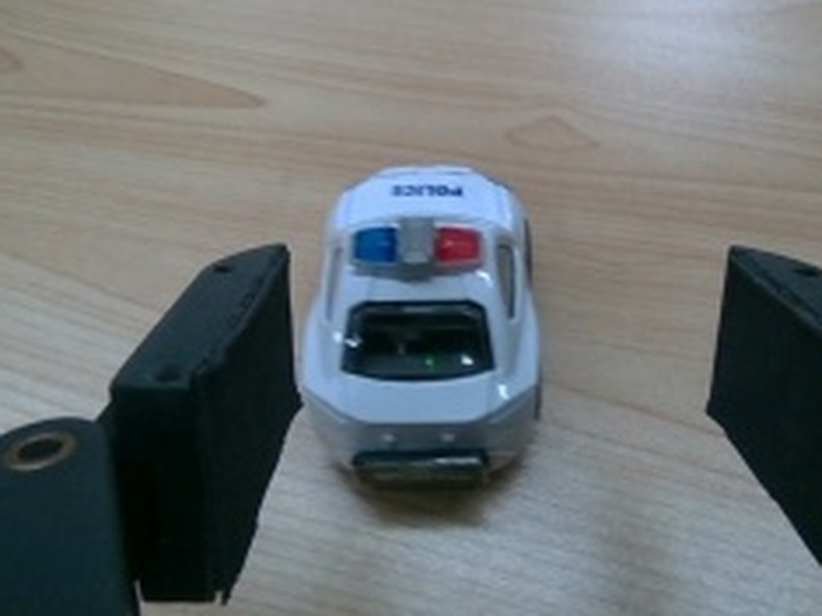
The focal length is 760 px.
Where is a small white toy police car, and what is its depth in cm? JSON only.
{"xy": [421, 320], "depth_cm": 12.2}
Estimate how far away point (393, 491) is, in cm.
13.8
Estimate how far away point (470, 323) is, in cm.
12.1
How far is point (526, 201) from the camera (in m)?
0.174
